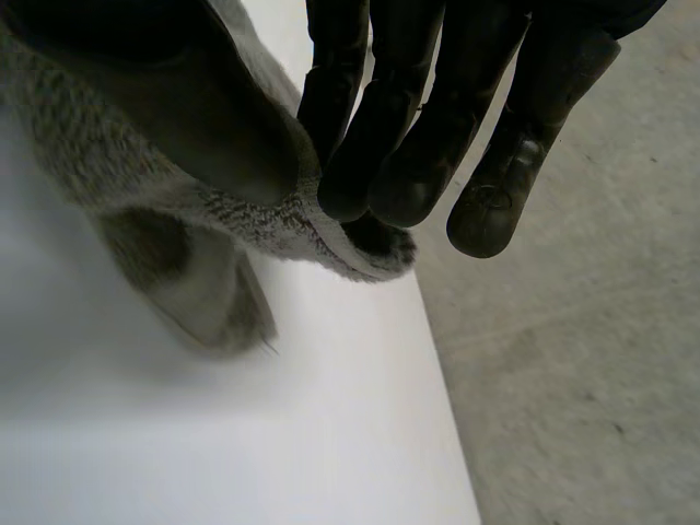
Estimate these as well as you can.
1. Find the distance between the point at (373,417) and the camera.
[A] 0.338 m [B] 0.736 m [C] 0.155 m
[A]
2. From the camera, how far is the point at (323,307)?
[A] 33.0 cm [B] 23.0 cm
[A]
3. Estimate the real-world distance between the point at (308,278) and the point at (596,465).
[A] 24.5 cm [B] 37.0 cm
[B]
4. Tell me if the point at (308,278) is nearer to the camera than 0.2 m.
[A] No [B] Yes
[A]
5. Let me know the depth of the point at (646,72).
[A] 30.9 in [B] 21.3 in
[B]
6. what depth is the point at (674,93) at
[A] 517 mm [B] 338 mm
[A]
